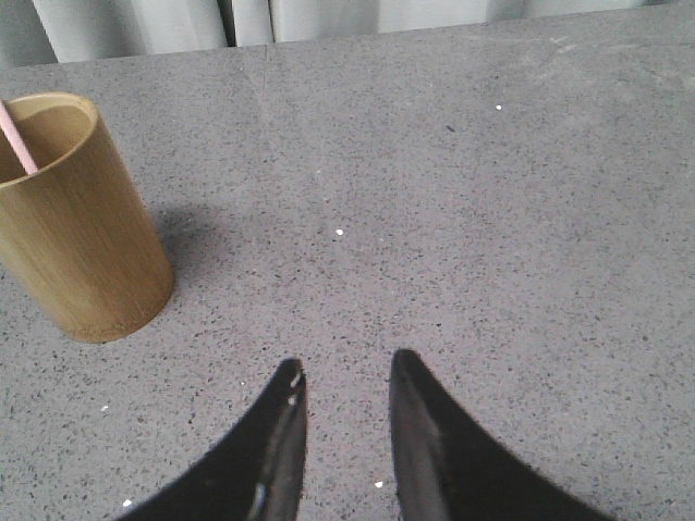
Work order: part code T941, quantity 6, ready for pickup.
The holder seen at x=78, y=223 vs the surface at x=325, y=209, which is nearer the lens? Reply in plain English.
Looking at the holder seen at x=78, y=223 and the surface at x=325, y=209, the camera sits closer to the holder seen at x=78, y=223.
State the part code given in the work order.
The part code in the work order is T941.
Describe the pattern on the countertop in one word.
Speckled
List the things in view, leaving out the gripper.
A cup, a pink stick, a countertop
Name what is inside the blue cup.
The cup is brown, not blue; it holds a pink stick
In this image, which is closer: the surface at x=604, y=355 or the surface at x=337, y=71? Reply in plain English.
Comparing how far the surface at x=604, y=355 and the surface at x=337, y=71 are from the camera, the nearer is the surface at x=604, y=355.
